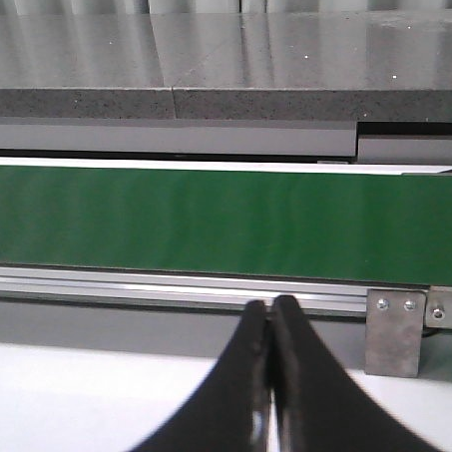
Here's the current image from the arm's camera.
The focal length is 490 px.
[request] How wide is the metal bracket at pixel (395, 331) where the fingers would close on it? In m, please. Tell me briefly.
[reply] To fit around the metal bracket at pixel (395, 331), the fingers should spread 0.033 meters.
